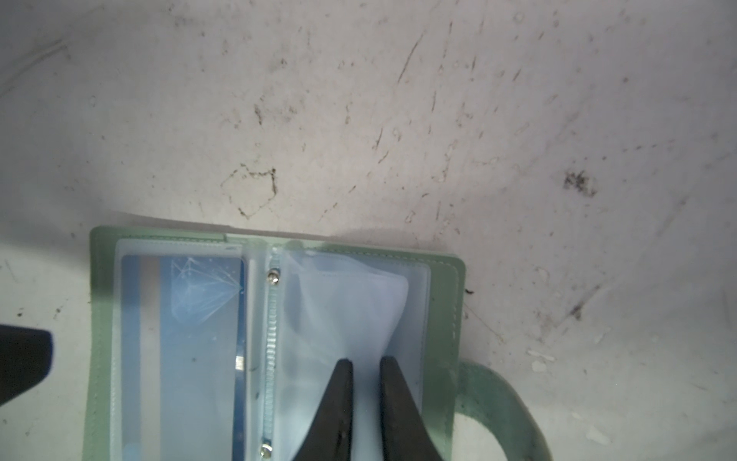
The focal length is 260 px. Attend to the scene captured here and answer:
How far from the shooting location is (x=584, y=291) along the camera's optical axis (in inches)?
4.15

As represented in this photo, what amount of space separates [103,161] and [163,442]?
0.408 feet

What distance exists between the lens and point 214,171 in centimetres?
11.5

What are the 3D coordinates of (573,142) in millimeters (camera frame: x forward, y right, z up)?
(103, 84, 31)

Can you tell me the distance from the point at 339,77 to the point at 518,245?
0.10m

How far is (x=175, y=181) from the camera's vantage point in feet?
0.38

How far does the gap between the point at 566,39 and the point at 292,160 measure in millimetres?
119

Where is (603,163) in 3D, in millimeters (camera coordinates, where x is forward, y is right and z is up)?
(103, 96, 23)

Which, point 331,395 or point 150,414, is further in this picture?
point 150,414

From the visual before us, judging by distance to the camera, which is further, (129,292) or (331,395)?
(129,292)

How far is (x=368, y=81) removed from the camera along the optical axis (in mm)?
108

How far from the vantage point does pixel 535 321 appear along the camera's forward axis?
4.23 inches

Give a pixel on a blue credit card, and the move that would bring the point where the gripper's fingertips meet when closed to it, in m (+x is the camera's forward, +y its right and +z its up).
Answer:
(190, 339), offset (0.021, -0.078, 0.003)

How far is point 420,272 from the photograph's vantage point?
10.9cm

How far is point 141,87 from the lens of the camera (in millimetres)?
116

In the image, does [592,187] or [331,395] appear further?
[592,187]

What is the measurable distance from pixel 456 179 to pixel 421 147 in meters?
0.02

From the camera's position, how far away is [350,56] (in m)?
0.11

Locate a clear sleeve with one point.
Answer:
(350, 308)
